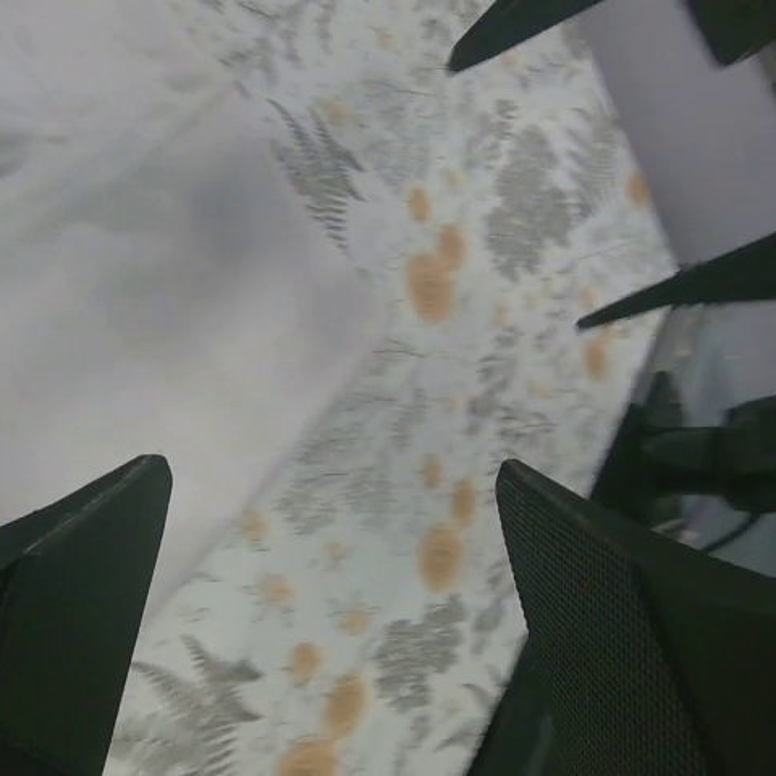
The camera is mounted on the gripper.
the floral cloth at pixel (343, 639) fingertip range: 0.221 m
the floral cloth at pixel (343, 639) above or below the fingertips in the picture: below
